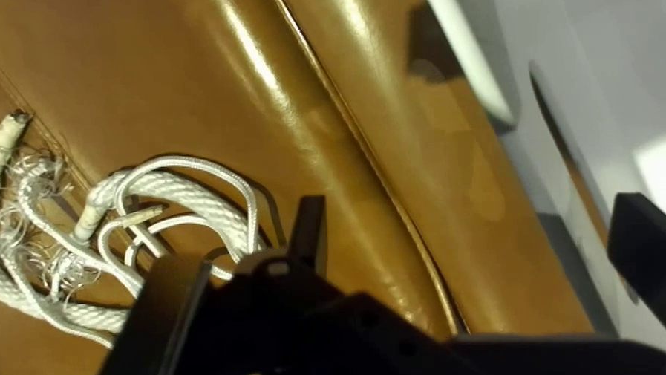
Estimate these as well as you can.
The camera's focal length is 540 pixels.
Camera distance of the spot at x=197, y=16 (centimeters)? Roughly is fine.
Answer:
31 centimeters
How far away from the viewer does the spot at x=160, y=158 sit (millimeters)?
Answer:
375 millimeters
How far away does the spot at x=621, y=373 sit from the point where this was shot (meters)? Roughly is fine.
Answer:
0.09 meters
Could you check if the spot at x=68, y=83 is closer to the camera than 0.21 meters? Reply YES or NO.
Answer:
NO
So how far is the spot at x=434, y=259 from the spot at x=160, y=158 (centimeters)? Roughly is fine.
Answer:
19 centimeters
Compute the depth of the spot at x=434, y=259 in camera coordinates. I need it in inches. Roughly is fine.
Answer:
13 inches
